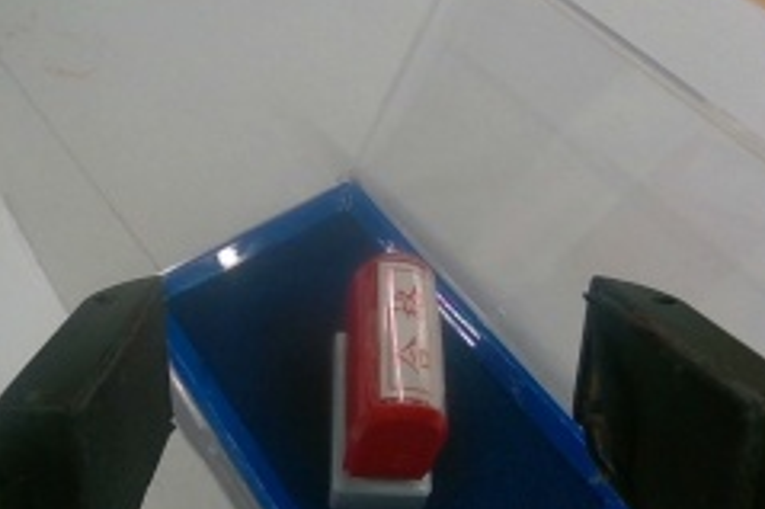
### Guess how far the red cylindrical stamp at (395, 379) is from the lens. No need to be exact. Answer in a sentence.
Along the camera's viewing axis, the red cylindrical stamp at (395, 379) is 0.14 m out.

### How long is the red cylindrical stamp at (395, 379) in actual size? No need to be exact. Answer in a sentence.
Lengthwise, the red cylindrical stamp at (395, 379) comes in at around 0.05 m.

